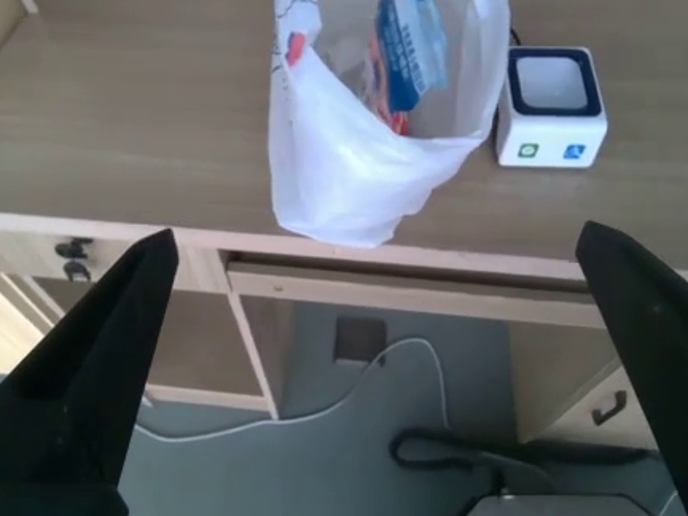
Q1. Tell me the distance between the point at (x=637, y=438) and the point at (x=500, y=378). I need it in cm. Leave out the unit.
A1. 27.3

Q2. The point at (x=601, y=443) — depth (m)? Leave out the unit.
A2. 1.018

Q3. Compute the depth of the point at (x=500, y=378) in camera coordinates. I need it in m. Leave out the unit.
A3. 1.147

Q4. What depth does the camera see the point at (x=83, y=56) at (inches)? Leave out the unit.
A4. 24.7

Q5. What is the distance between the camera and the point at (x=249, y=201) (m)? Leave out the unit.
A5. 0.505

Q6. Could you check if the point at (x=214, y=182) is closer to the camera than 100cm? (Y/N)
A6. Y

